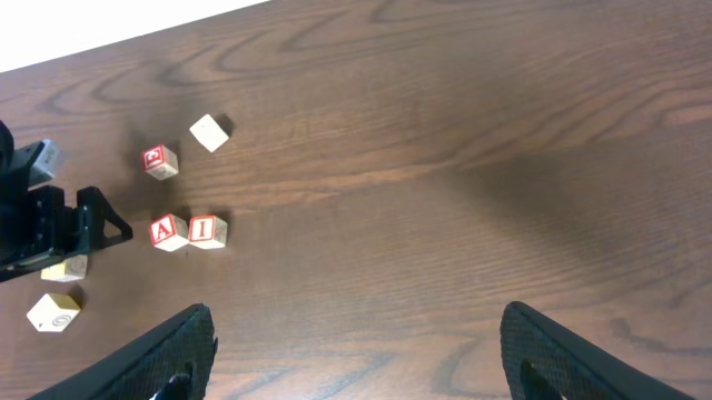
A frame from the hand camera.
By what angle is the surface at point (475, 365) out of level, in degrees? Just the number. 0
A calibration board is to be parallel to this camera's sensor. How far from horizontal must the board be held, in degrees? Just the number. 22
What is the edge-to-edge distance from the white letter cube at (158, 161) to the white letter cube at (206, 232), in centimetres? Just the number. 9.1
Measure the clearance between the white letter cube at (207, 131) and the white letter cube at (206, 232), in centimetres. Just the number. 9.9
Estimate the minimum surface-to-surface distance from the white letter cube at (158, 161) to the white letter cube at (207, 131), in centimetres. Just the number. 3.8
